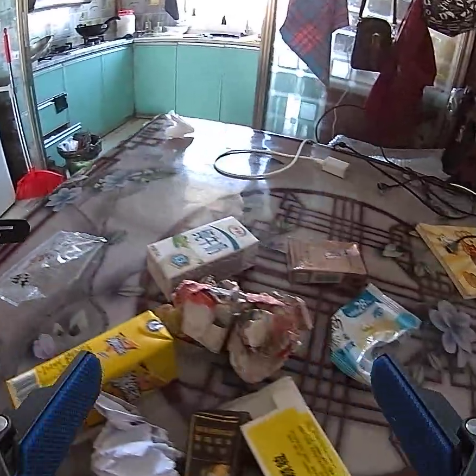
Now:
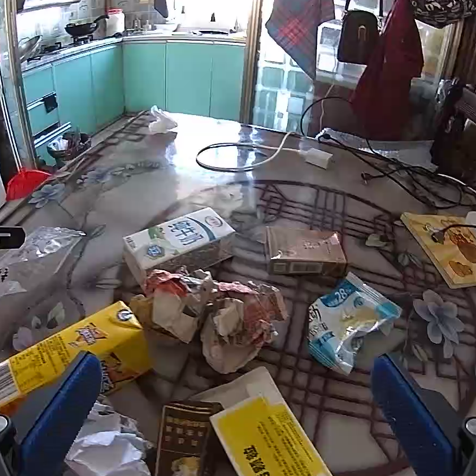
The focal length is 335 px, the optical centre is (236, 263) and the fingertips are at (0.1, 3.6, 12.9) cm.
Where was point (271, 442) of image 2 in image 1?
[300, 450]
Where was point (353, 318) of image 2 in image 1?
[372, 328]
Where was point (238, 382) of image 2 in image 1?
[264, 392]
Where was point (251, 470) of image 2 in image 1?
out of view
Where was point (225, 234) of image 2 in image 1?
[249, 243]
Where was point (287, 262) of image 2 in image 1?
[309, 272]
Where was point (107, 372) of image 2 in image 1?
[135, 381]
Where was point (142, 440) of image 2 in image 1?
[173, 449]
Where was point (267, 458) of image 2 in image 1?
[297, 465]
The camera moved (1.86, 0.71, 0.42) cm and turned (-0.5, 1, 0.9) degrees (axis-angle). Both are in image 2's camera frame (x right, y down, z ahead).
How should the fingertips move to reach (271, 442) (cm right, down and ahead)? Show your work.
In image 1: (300, 450)
Lens distortion: too large to triangulate
Depth by eye: about 18.8 cm
Right of the camera: about 2.2 cm
Down from the camera: about 11.2 cm
Offset = (right, down, depth) - fingertips = (2.2, 11.2, 18.8) - (0.1, 3.6, 12.9) = (2.1, 7.6, 5.9) cm
Between the fingers? no
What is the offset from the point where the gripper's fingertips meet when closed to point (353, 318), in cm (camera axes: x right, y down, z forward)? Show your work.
In image 1: (372, 328)
Lens distortion: too large to triangulate
Depth by eye: about 31.5 cm
Right of the camera: about 11.6 cm
Down from the camera: about 5.4 cm
Offset = (right, down, depth) - fingertips = (11.6, 5.4, 31.5) - (0.1, 3.6, 12.9) = (11.5, 1.8, 18.6) cm
Between the fingers? no
